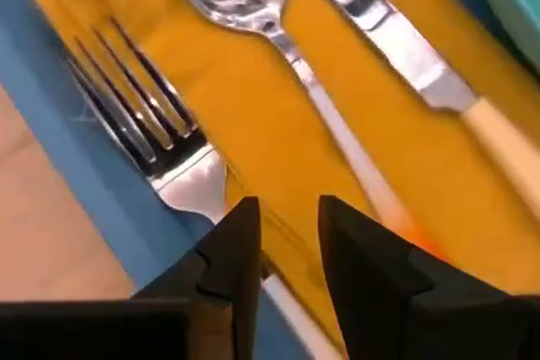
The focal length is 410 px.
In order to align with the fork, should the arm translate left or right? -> left
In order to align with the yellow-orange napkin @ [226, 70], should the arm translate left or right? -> left
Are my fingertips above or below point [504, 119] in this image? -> below
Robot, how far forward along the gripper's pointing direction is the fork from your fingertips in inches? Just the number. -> 1.1
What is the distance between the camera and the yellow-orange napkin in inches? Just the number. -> 5.4
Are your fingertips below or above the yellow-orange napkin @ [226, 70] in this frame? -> below
